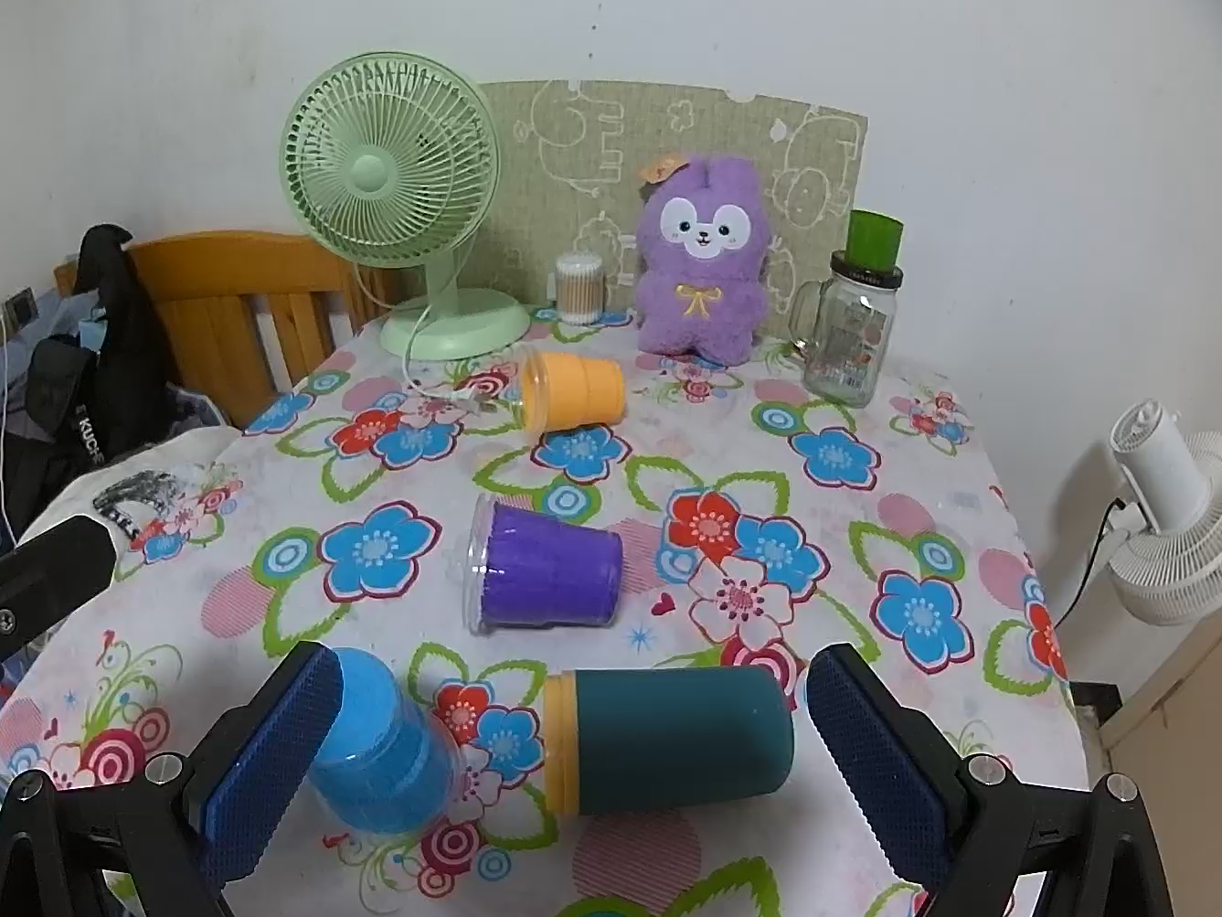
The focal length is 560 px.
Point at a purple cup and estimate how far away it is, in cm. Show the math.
Position in the image: (547, 564)
Edges: (467, 562), (620, 584)
Apparent size = √((620 − 467)² + (584 − 562)²) = 155 px
Actual size ≈ 7.9 cm
Depth = focal length × actual size / apparent size = 560 × 7.9 / 155 = 28.5 cm
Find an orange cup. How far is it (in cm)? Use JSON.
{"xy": [571, 389], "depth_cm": 42.7}
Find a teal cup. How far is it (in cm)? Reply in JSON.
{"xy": [673, 740], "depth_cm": 21.0}
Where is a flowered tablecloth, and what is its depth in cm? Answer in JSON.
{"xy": [925, 520], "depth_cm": 38.2}
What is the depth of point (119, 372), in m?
0.716
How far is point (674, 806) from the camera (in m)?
0.216
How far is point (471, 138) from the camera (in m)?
0.410
